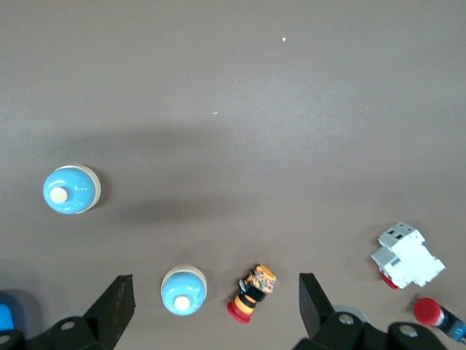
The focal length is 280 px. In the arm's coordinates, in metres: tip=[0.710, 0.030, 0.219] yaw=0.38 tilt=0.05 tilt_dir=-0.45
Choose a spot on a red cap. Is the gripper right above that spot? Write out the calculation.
Red cap: at (427, 311)
Spot straight below the gripper: (219, 195)
Gap right in the image ~ 0.294 m
Gap up in the image ~ -0.172 m
Image right, in the arm's axes = (cos(yaw), sin(yaw)) = (cos(0.38), sin(0.38)) = (0.929, 0.371)
Image up, in the arm's axes = (-sin(yaw), cos(yaw)) = (-0.371, 0.929)
Move = gap right * image right + gap up * image up = 0.294 * (0.929, 0.371) + (-0.172) * (-0.371, 0.929) = (0.337, -0.051) m
Goal = tip + move = (0.710, 0.030) + (0.337, -0.051) = (1.047, -0.021) m
Length of the move = sqrt(0.337**2 + (-0.051)**2) = 0.341 m
Lined up (within 0.02 m)? 0.341 >= 0.02, so no
